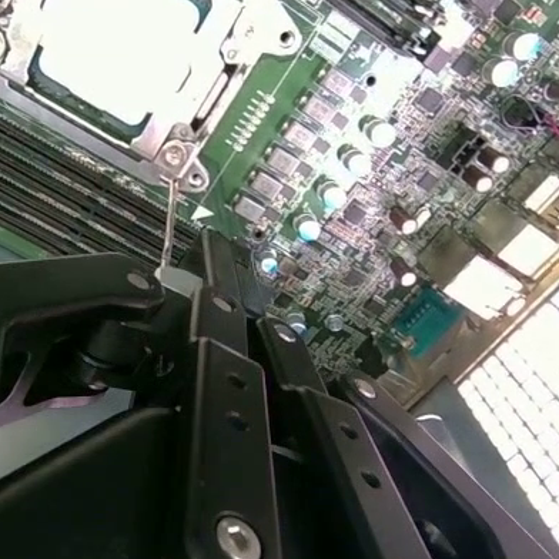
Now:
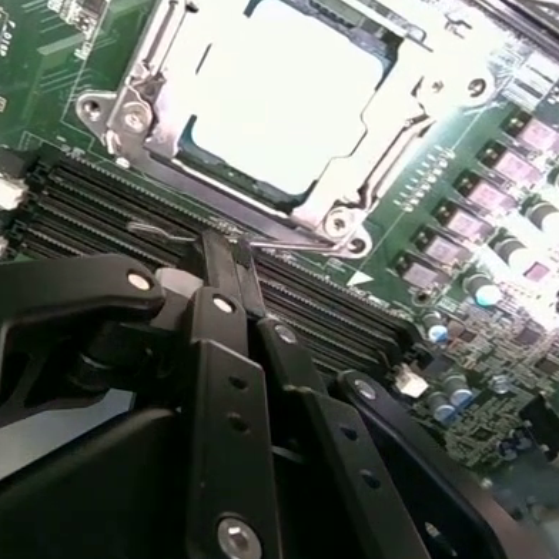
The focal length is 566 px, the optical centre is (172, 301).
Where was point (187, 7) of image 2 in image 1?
out of view
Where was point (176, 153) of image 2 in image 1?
[27, 80]
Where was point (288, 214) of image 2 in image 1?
[130, 145]
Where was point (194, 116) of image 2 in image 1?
[40, 46]
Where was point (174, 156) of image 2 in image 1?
[26, 83]
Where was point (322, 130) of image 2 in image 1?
[153, 67]
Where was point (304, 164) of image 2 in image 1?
[141, 96]
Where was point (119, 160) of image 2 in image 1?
out of view
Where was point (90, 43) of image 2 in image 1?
out of view
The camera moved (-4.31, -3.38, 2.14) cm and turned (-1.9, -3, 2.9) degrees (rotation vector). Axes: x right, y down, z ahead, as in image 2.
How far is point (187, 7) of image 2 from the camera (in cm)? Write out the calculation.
Same point in image 1: out of view, so can't triangulate
Depth by eye ~ 14.5 cm
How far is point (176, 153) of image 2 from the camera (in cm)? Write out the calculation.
Same point in image 1: (27, 80)
Lens distortion: small
Corrected for the turn = (27, 80) rotated by (1.9, 3, -2.9) degrees = (45, 68)
Disparity in x = 45 - 176 = -131 px
Pixels from centre = 45 - 172 = -127 px
Depth = (focal length * move right - pixels from centre * move ahead) / disparity = (566 * (-4.31) - (-127) * 2.14) / (-131) = (-2439.46 - (-271.78)) / (-131) = -2167.68 / (-131) = 16.5 cm
